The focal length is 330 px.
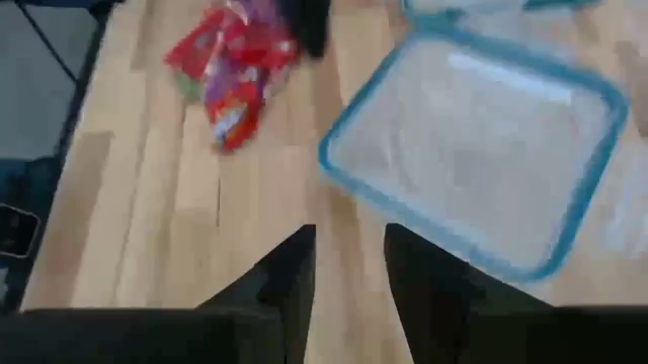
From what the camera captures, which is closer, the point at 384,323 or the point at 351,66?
the point at 384,323

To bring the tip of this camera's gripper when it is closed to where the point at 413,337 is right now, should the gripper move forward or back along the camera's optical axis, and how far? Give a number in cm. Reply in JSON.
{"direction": "back", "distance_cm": 2.6}

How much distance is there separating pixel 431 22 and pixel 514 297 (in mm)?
395

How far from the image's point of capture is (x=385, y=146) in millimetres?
322

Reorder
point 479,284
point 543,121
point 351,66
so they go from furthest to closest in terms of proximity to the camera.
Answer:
point 351,66
point 543,121
point 479,284

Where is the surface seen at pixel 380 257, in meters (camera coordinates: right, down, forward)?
(0.048, 0.063, 0.278)

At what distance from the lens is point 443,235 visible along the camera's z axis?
279 mm

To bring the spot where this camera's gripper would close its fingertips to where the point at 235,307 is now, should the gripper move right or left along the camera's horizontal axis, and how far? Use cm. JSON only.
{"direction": "left", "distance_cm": 2.6}

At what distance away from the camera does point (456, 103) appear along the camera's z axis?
1.089 ft

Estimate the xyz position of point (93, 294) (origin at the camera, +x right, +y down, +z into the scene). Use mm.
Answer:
(-208, 101, 294)

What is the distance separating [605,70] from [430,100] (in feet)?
0.573

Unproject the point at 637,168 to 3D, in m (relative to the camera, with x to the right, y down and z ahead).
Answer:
(0.271, -0.013, 0.280)

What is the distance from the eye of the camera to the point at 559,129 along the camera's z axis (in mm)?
305

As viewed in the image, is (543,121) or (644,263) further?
(543,121)

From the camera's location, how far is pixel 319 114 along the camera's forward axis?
1.141 ft

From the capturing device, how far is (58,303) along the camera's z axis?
29.4 centimetres

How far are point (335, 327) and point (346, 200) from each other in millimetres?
108

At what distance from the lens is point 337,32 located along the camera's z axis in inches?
15.53

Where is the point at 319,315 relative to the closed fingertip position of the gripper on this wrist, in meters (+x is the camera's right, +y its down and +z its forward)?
(-0.014, 0.089, 0.156)

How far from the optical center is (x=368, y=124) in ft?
1.098

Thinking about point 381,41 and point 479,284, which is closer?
point 479,284

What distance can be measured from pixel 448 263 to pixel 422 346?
0.021m

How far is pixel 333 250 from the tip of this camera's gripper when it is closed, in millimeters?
181

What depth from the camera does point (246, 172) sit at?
329 mm

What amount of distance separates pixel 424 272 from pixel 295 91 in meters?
0.319

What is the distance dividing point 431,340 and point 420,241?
26 mm

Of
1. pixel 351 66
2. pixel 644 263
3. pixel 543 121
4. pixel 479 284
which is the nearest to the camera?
pixel 479 284
